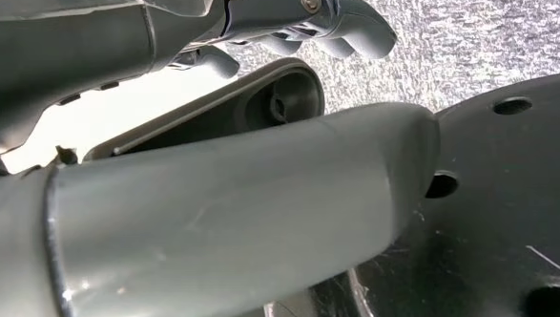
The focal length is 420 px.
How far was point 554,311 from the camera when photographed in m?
0.063

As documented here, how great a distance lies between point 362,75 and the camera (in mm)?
950

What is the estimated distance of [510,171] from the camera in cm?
8.6

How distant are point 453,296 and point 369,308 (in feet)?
0.051

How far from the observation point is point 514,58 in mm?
685

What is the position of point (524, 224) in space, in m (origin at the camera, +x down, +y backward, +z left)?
(0.012, -0.074, -0.044)

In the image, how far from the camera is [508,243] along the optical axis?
0.236 ft

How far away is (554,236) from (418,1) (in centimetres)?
77.2

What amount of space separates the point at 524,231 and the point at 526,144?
27 mm

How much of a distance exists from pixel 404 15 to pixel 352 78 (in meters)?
0.218

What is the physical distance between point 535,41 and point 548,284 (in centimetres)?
71.7

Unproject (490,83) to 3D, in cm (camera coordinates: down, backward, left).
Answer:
(-13.6, -74.2, -38.1)

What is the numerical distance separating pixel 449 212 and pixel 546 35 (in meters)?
0.694

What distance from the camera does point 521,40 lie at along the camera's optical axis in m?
0.663

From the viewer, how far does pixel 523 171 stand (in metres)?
0.085

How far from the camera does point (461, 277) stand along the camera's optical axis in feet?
0.232

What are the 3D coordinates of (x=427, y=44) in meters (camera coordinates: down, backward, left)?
(-0.218, -0.788, -0.283)

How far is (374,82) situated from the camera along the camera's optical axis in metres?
0.936
